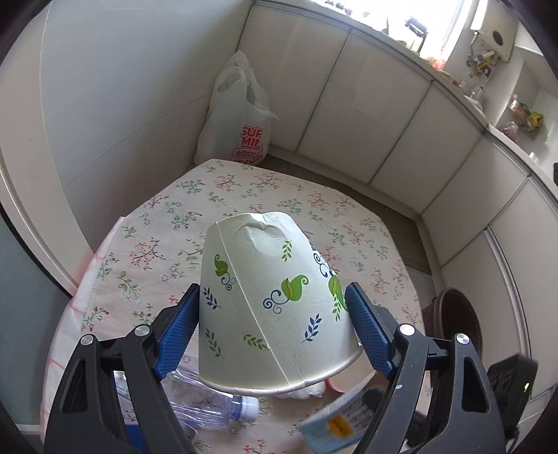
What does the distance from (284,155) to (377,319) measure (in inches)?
38.99

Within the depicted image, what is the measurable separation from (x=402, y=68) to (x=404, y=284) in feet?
2.668

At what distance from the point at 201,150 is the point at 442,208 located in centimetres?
117.2

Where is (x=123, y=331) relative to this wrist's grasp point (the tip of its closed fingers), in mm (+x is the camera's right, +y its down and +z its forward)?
(-184, 88, 62)

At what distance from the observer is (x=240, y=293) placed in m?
0.089

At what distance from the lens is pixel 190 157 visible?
754 millimetres

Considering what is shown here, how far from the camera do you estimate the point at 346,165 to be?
95.5 centimetres

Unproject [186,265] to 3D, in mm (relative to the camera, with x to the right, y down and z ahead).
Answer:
(-124, 49, 282)

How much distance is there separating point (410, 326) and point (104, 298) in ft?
1.034

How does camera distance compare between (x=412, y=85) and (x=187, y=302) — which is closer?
(x=187, y=302)

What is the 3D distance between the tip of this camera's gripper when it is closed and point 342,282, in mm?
249

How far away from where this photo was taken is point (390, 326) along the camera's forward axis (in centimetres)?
7.3

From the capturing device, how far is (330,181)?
3.353ft

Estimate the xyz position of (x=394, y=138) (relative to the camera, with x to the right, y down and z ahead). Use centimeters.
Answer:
(53.8, -41.7, 79.1)

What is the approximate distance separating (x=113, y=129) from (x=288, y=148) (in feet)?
2.543

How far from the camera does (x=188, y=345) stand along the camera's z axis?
0.707 ft

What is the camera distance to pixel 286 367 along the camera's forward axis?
0.075 m

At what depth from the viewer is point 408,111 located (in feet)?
2.244

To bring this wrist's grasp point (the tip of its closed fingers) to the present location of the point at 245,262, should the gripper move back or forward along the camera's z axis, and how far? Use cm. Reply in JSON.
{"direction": "back", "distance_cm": 3.6}

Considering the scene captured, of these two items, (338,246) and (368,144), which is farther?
(368,144)

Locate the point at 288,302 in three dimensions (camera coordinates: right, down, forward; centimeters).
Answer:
(0.6, 3.0, 8.7)

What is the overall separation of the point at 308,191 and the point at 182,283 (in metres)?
0.336

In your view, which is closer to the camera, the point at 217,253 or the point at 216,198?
the point at 217,253

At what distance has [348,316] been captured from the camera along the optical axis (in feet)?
0.316

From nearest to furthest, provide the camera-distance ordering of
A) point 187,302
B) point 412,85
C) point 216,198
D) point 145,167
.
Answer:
point 187,302, point 216,198, point 145,167, point 412,85

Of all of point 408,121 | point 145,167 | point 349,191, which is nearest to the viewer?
point 145,167

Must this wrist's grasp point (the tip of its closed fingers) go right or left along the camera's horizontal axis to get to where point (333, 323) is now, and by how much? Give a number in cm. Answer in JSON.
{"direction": "right", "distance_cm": 2.7}
